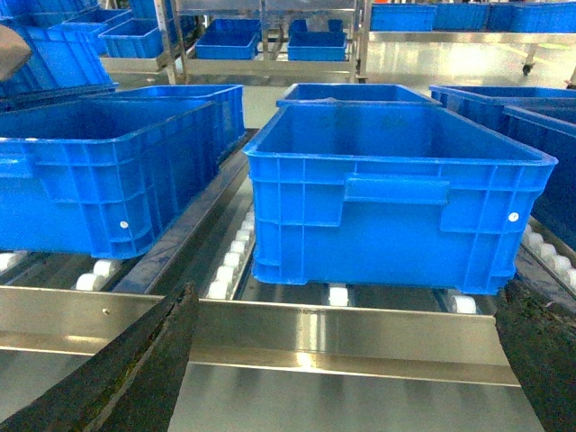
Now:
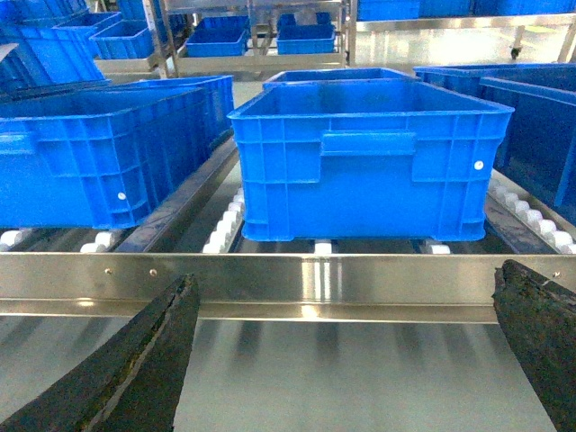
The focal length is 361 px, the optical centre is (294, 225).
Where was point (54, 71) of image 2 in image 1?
[60, 74]
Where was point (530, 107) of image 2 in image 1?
[561, 145]
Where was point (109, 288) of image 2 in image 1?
[107, 329]
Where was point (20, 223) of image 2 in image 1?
[14, 246]
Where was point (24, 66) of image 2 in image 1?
[31, 70]
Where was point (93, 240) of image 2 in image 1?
[91, 270]
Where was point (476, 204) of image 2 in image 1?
[507, 257]
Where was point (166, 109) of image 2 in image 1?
[174, 128]
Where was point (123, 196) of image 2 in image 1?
[126, 225]
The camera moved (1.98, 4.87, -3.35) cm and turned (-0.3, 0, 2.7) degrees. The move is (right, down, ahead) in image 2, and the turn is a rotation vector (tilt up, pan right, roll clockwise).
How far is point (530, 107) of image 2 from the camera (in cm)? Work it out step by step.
In image 1: (561, 145)
Lens distortion: small
Without the rotation = (561, 145) rotated by (0.3, 0, -2.7) degrees = (557, 131)
Shift in x = 557 − 530 = 27 px
Pixels from centre = 557 − 294 = 263 px
Depth = (focal length × move right − pixels from centre × move ahead) / shift = (361 × 1.98 − 263 × (-3.35)) / 27 = (714.78 − (-881.05)) / 27 = 1595.83 / 27 = 59.1 cm
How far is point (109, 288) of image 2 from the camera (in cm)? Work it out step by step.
In image 1: (107, 329)
Lens distortion: small
Without the rotation = (107, 329) rotated by (0.3, 0, -2.7) degrees = (112, 336)
Shift in y = 336 − 288 = 48 px
Pixels from centre = 336 − 225 = 111 px
Depth = (focal length × move down − pixels from centre × move ahead) / shift = (361 × 4.87 − 111 × (-3.35)) / 48 = (1758.07 − (-371.85)) / 48 = 2129.92 / 48 = 44.4 cm
